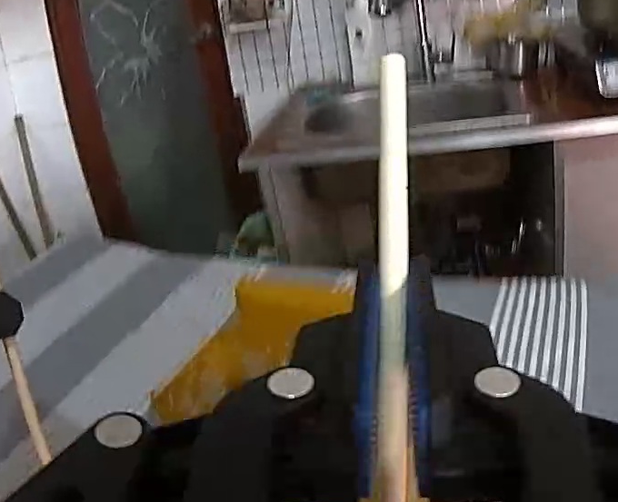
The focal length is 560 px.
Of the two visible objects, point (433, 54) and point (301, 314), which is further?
point (433, 54)

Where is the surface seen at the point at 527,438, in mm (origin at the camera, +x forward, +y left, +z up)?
(70, -29, -27)

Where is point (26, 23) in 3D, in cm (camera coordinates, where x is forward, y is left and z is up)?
(163.2, 99.9, 71.3)

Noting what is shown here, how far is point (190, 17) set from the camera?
1534 mm

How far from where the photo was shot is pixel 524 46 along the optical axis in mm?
1275

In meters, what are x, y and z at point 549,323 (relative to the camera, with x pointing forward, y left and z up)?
(0.469, -0.211, -0.072)

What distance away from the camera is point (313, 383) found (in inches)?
3.33

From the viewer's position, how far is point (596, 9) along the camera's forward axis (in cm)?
101.6

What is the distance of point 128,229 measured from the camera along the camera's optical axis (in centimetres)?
194.0

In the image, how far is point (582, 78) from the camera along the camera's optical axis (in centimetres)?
105.9

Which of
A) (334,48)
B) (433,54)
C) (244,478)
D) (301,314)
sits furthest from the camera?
(334,48)

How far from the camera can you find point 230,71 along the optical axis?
5.206 feet

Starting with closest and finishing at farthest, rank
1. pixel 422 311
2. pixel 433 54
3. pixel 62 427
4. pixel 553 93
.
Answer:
pixel 422 311 < pixel 62 427 < pixel 553 93 < pixel 433 54

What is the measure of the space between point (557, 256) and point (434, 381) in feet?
3.717

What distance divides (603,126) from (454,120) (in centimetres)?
31.0

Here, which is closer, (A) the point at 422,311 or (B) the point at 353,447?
(B) the point at 353,447

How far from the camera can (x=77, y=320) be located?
2.000 feet

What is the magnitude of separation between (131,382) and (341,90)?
43.37 inches

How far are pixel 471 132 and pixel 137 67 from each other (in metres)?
1.142

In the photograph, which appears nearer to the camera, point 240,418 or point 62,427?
point 240,418

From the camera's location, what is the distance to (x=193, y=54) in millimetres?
1591

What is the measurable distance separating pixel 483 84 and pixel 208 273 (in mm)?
925

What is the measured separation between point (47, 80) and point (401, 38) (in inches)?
47.42
